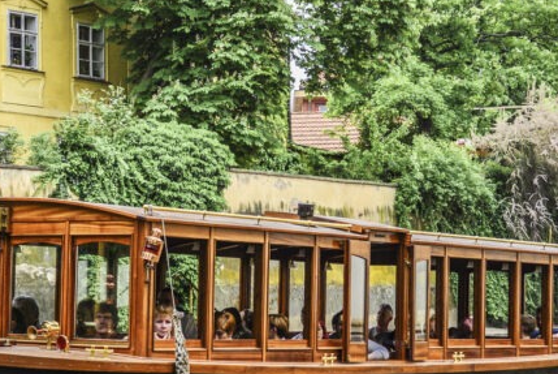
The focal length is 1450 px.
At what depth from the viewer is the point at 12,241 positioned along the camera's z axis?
1433cm

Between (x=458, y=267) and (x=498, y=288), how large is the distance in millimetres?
2659

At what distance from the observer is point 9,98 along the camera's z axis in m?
32.3

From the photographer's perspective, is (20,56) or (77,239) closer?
(77,239)

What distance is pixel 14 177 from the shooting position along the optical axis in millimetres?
26132

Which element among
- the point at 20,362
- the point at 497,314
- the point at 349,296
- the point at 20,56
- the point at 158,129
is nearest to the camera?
the point at 20,362

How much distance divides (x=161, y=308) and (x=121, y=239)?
0.78 metres

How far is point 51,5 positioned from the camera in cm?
3344

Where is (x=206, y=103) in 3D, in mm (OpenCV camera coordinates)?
(-1536, -1755, 30623)

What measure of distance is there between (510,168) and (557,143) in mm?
1316

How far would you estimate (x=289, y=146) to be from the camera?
3500cm

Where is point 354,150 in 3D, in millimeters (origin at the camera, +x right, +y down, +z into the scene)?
(1850, -894, 35671)

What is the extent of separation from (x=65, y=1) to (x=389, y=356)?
18383 millimetres

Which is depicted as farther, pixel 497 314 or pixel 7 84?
pixel 7 84

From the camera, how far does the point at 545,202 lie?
36591 millimetres

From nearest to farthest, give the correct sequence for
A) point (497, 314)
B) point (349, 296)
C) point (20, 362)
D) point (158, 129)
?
point (20, 362), point (349, 296), point (497, 314), point (158, 129)

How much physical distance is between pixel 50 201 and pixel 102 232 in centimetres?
63

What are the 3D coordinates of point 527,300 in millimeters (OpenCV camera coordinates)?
(3762, 1714, 22054)

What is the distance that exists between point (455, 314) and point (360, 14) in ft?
48.1

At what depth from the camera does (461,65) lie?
41379mm

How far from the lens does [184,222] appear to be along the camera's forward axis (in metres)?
14.1

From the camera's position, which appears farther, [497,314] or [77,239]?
[497,314]

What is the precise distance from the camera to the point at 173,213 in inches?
556
